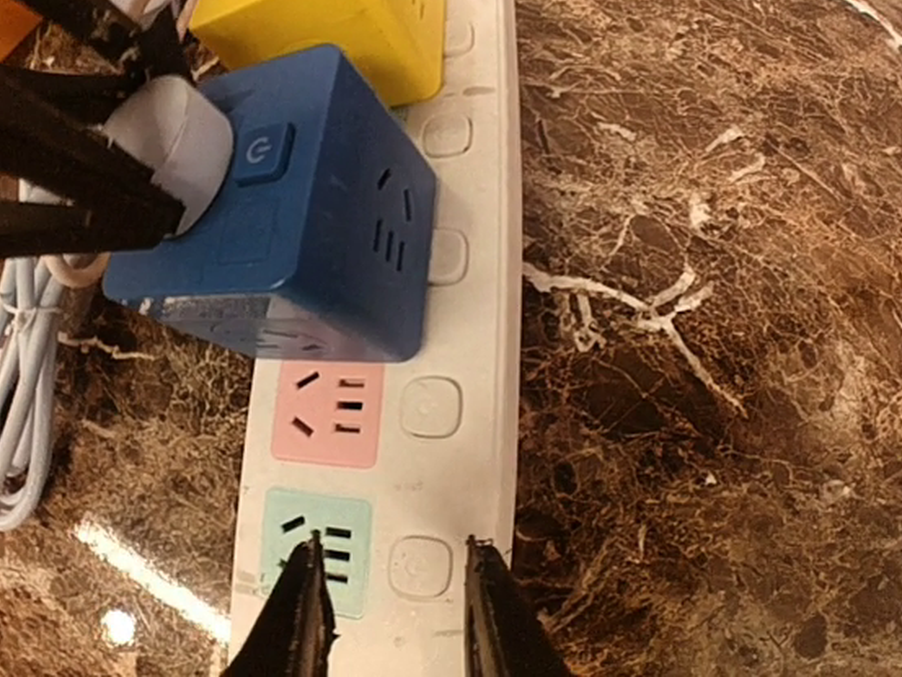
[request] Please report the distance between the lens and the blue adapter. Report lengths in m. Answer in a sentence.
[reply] The depth is 0.100 m.
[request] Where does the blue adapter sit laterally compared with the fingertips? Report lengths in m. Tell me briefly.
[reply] Approximately 0.020 m left.
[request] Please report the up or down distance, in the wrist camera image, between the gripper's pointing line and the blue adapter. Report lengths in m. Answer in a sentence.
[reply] Nudge it 0.048 m up.
